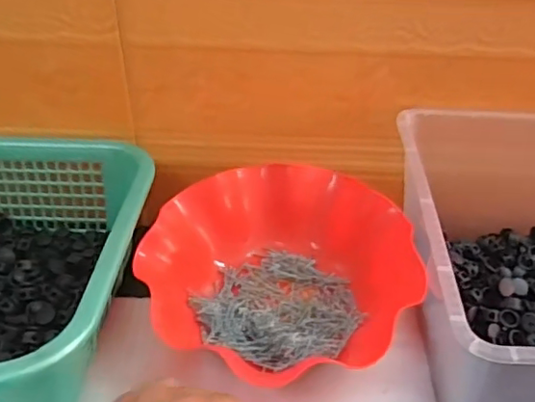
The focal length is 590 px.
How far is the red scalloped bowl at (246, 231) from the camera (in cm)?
50.5
